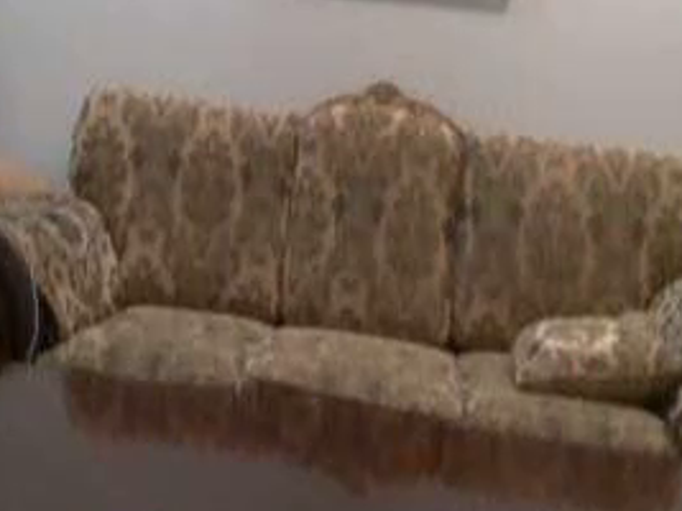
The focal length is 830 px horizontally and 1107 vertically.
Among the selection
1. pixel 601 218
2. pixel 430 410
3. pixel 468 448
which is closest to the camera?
pixel 468 448

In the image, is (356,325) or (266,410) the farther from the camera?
(356,325)

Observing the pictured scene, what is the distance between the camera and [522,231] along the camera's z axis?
8.340 ft

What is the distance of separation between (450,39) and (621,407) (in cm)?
118.1

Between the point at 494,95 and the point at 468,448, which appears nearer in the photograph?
the point at 468,448

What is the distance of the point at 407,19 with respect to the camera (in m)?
2.86

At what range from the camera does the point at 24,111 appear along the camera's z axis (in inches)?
118.02

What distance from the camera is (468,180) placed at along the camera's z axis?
102.44 inches

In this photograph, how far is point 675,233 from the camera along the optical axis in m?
2.51

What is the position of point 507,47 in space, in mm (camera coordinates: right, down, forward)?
(558, -528, 2836)

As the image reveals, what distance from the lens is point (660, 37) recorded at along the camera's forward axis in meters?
2.79

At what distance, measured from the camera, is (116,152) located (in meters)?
2.67

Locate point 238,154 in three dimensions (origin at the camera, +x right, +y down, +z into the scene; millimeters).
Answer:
(-329, -241, 2652)

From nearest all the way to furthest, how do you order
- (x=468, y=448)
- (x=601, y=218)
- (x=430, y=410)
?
(x=468, y=448), (x=430, y=410), (x=601, y=218)

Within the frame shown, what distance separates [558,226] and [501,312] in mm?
260

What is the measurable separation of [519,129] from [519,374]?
90.4cm

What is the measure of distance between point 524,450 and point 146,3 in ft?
6.37

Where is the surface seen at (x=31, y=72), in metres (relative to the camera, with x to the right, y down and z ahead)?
(-1.122, -0.496, 2.984)

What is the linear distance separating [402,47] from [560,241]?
2.487ft

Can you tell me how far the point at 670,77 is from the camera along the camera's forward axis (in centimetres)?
279.9

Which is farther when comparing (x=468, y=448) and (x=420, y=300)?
(x=420, y=300)

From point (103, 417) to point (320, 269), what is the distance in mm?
1162

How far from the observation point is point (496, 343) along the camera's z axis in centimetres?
253.0
